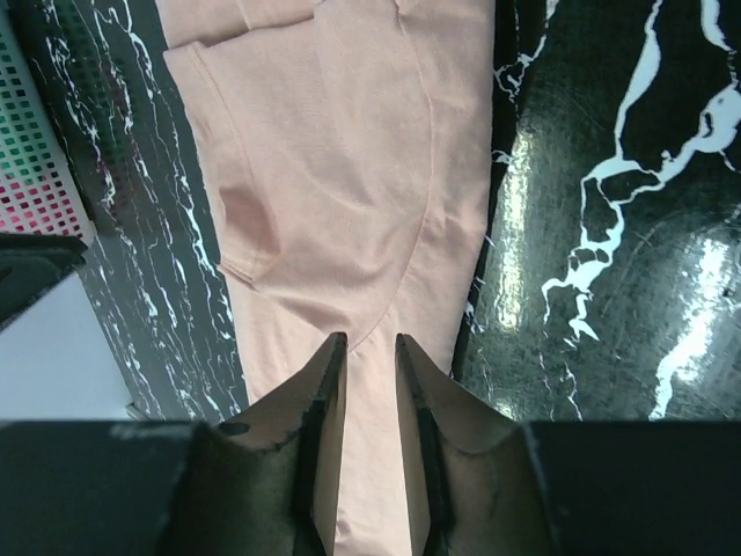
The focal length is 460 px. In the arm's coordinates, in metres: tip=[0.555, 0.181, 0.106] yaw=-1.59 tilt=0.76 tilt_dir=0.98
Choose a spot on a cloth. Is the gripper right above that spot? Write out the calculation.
Cloth: at (340, 112)
Spot straight below the gripper: (495, 249)
Offset right in the image ≈ -0.068 m
Offset up in the image ≈ 0.059 m
Image right, in the arm's axes = (cos(yaw), sin(yaw)) = (cos(-1.59), sin(-1.59)) = (-0.019, -1.000)
Image up, in the arm's axes = (-sin(yaw), cos(yaw)) = (1.000, -0.019)
Move = offset right × image right + offset up × image up = -0.068 × (-0.019, -1.000) + 0.059 × (1.000, -0.019) = (0.060, 0.067) m
Goal = tip + move = (0.555, 0.181) + (0.060, 0.067) = (0.615, 0.248) m
Length of the move = √(0.060² + 0.067²) = 0.090 m
Lined up (within 0.02 m)? 0.090 ≥ 0.02, so no
